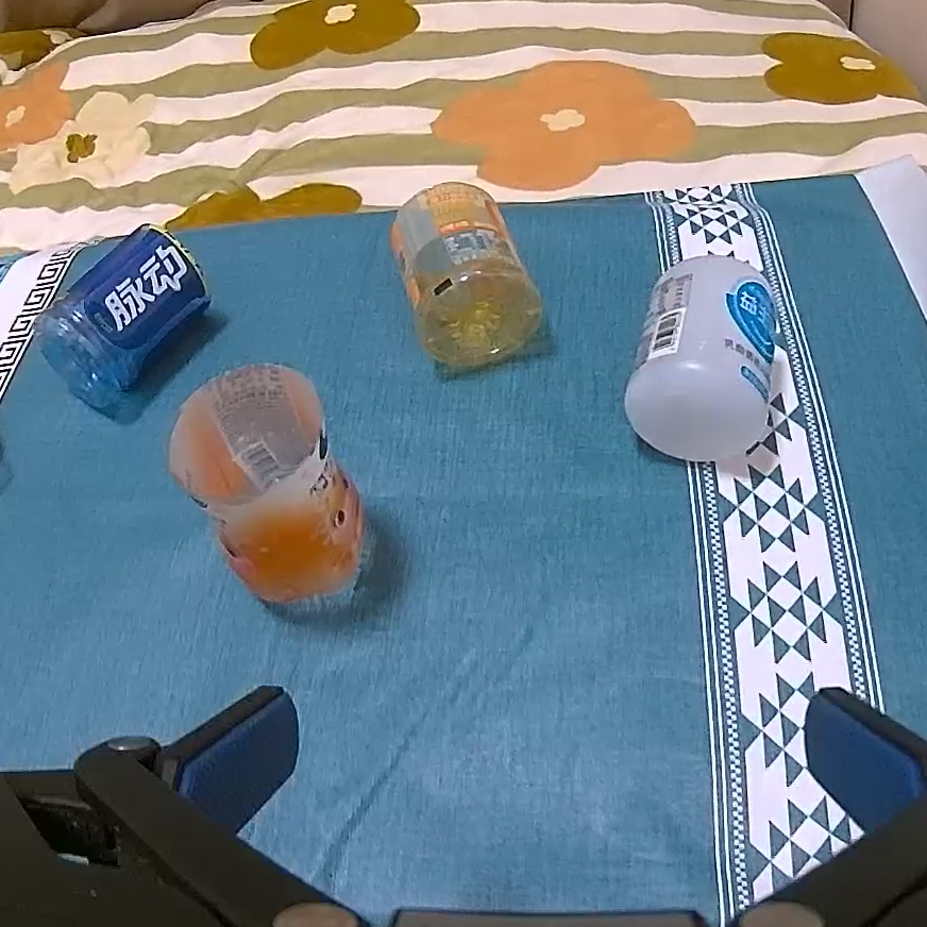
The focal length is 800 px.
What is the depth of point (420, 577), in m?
0.321
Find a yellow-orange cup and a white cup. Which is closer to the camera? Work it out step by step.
Yellow-orange cup: pixel (464, 277), depth ≈ 33.4 cm
White cup: pixel (704, 359), depth ≈ 30.1 cm
Compare the depths: 30.1 < 33.4
Closer to the camera: white cup
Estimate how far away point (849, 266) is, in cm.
41.2
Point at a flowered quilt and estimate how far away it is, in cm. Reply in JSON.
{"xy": [320, 77], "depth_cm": 90.0}
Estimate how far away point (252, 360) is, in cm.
39.0
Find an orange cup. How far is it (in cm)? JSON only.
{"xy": [274, 490], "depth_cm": 25.0}
